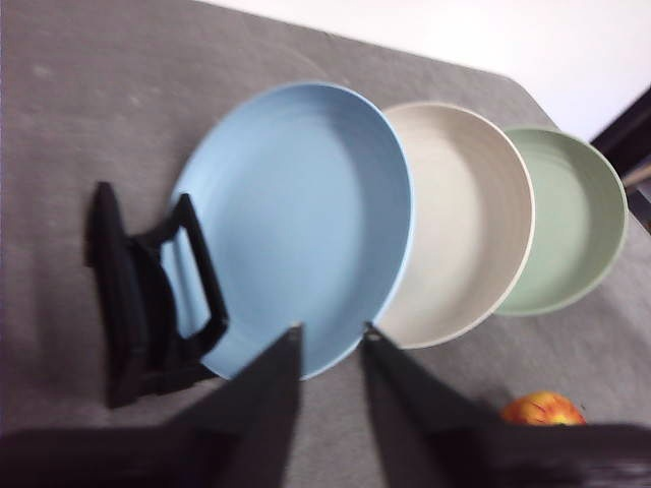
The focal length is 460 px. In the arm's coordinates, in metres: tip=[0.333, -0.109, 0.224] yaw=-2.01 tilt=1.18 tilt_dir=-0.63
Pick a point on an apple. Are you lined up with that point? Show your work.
Apple: at (541, 409)
Where the gripper would land if lowered vertically: below the image
Offset right in the image ≈ 0.256 m
Offset up in the image ≈ 0.093 m
Image right, in the arm's axes = (cos(yaw), sin(yaw)) = (cos(-2.01), sin(-2.01)) = (-0.425, -0.905)
Image up, in the arm's axes = (-sin(yaw), cos(yaw)) = (0.905, -0.425)
Move = offset right × image right + offset up × image up = 0.256 × (-0.425, -0.905) + 0.093 × (0.905, -0.425) = (-0.025, -0.271) m
Goal = tip + move = (0.333, -0.109) + (-0.025, -0.271) = (0.308, -0.380) m
Distance to move = √((-0.025)² + (-0.271)²) = 0.272 m
Lined up (within 0.02 m)? 0.272 ≥ 0.02, so no
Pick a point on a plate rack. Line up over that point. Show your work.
Plate rack: at (132, 305)
Where the gripper would land if lowered vertically: below the image
Offset right in the image ≈ -0.061 m
Offset up in the image ≈ 0.078 m
Image right, in the arm's axes = (cos(yaw), sin(yaw)) = (cos(-2.01), sin(-2.01)) = (-0.425, -0.905)
Image up, in the arm's axes = (-sin(yaw), cos(yaw)) = (0.905, -0.425)
Move = offset right × image right + offset up × image up = -0.061 × (-0.425, -0.905) + 0.078 × (0.905, -0.425) = (0.097, 0.022) m
Goal = tip + move = (0.333, -0.109) + (0.097, 0.022) = (0.430, -0.087) m
Distance to move = √(0.097² + 0.022²) = 0.099 m
Lined up to begin with (within 0.02 m)? 0.099 ≥ 0.02, so no
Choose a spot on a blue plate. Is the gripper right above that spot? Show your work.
Blue plate: at (300, 219)
Where the gripper would land if lowered vertically: below the image
Offset right in the image ≈ 0.022 m
Offset up in the image ≈ 0.160 m
Image right, in the arm's axes = (cos(yaw), sin(yaw)) = (cos(-2.01), sin(-2.01)) = (-0.425, -0.905)
Image up, in the arm's axes = (-sin(yaw), cos(yaw)) = (0.905, -0.425)
Move = offset right × image right + offset up × image up = 0.022 × (-0.425, -0.905) + 0.160 × (0.905, -0.425) = (0.135, -0.088) m
Goal = tip + move = (0.333, -0.109) + (0.135, -0.088) = (0.468, -0.197) m
Distance to move = √(0.135² + (-0.088)²) = 0.161 m
Lined up (within 0.02 m)? 0.161 ≥ 0.02, so no
